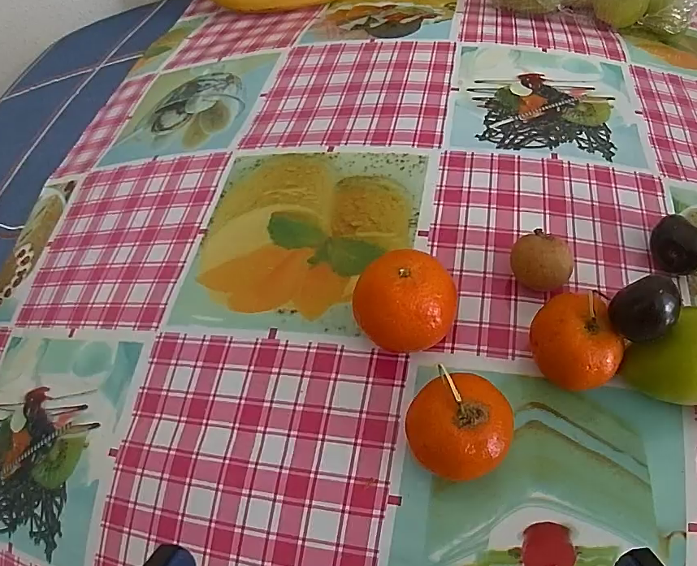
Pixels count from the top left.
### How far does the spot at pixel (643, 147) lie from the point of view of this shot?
approximately 25.4 cm

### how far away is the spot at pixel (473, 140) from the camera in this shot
approximately 27.1 cm

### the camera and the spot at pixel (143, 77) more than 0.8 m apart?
no

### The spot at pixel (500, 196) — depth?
approximately 24.4 cm

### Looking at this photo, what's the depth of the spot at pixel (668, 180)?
approximately 23.6 cm

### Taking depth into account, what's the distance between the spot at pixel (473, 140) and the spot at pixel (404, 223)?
approximately 7.3 cm

